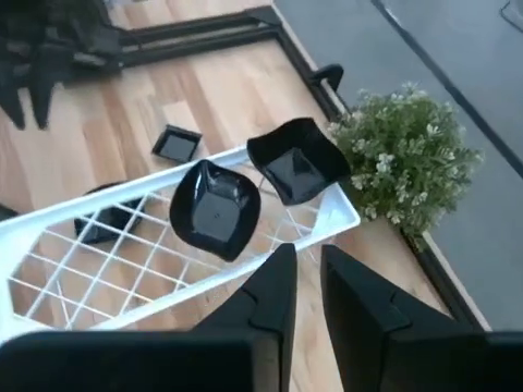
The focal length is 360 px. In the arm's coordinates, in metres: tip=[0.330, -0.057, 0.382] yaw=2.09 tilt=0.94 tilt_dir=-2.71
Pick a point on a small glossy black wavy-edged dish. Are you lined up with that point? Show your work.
Small glossy black wavy-edged dish: at (215, 203)
Spot straight below the gripper: (246, 381)
Offset right in the picture: about -0.047 m
Offset up in the picture: about 0.141 m
Picture right, in the arm's axes = (cos(yaw), sin(yaw)) = (cos(2.09), sin(2.09)) = (-0.496, 0.868)
Picture up, in the arm's axes = (-sin(yaw), cos(yaw)) = (-0.868, -0.496)
Move = offset right * picture right + offset up * picture up = -0.047 * (-0.496, 0.868) + 0.141 * (-0.868, -0.496) = (-0.099, -0.111) m
Goal = tip + move = (0.330, -0.057) + (-0.099, -0.111) = (0.231, -0.168) m
Distance to move = sqrt((-0.099)^2 + (-0.111)^2) = 0.149 m
Lined up (within 0.02 m)? 0.149 >= 0.02, so no
